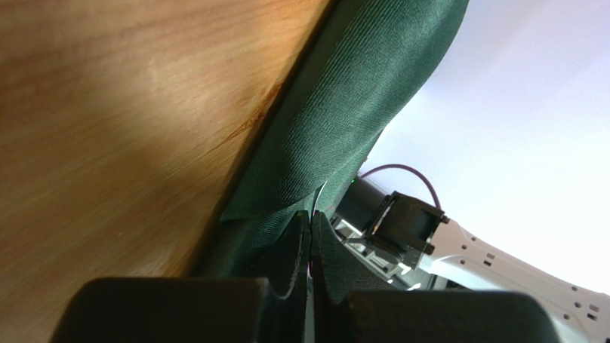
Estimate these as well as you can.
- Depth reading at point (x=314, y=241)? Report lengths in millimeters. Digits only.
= 105
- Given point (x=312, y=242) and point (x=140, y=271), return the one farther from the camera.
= point (x=312, y=242)
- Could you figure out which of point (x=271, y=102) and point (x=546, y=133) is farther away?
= point (x=546, y=133)
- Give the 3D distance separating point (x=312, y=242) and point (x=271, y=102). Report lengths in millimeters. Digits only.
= 46
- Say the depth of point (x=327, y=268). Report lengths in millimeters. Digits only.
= 82
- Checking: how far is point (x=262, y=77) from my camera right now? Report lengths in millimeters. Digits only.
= 72
